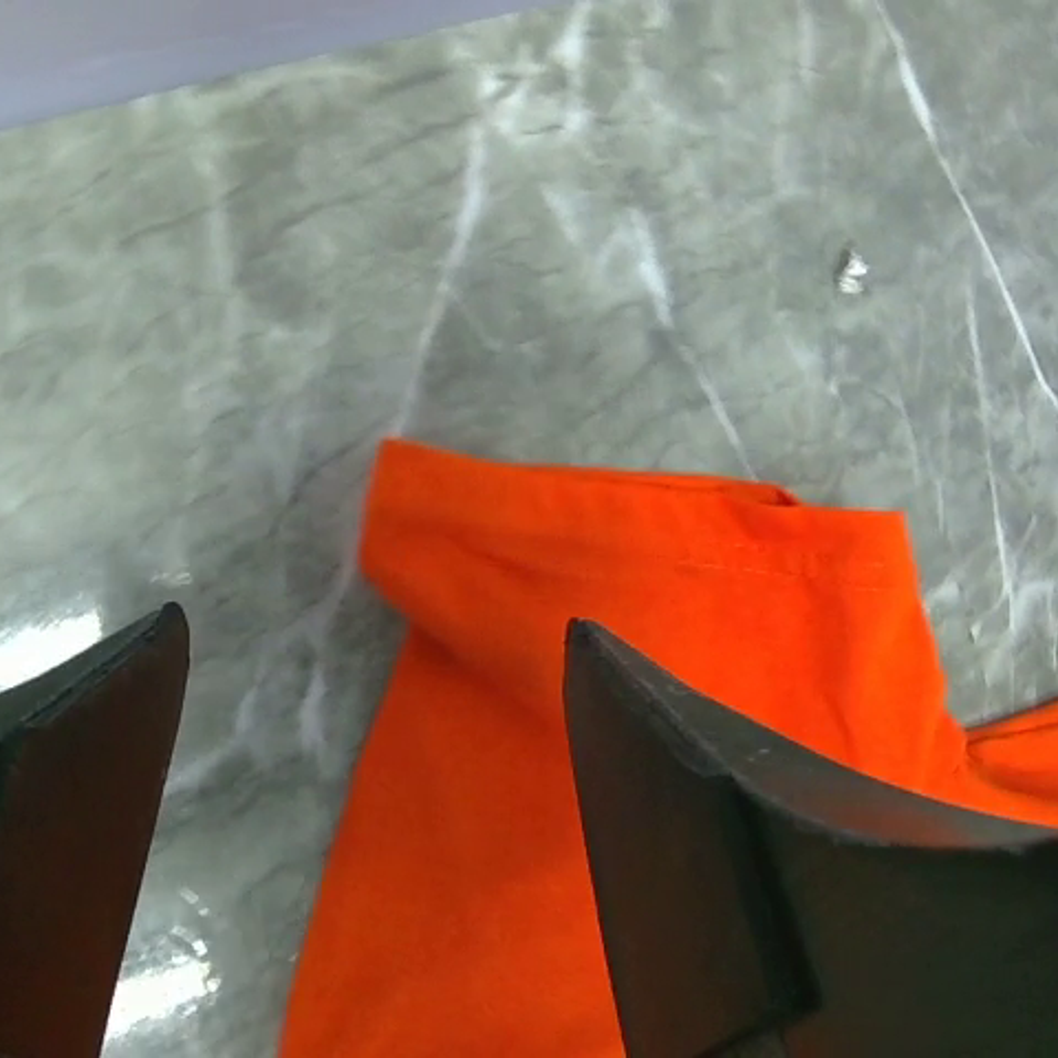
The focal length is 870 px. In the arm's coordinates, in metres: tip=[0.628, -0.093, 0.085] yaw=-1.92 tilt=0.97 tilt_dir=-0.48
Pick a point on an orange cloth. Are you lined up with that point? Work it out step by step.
Orange cloth: pixel (450, 937)
Going straight down, the gripper lands at: (335, 625)
Offset right in the picture ≈ 0.031 m
Offset up in the picture ≈ -0.076 m
Picture right, in the arm's axes = (cos(yaw), sin(yaw)) = (cos(-1.92), sin(-1.92)) = (-0.342, -0.940)
Picture up, in the arm's axes = (-sin(yaw), cos(yaw)) = (0.940, -0.342)
Move = offset right * picture right + offset up * picture up = 0.031 * (-0.342, -0.940) + (-0.076) * (0.940, -0.342) = (-0.082, -0.003) m
Goal = tip + move = (0.628, -0.093) + (-0.082, -0.003) = (0.546, -0.096) m
Length of the move = sqrt((-0.082)^2 + (-0.003)^2) = 0.082 m
Lined up (within 0.02 m)? 0.082 >= 0.02, so no
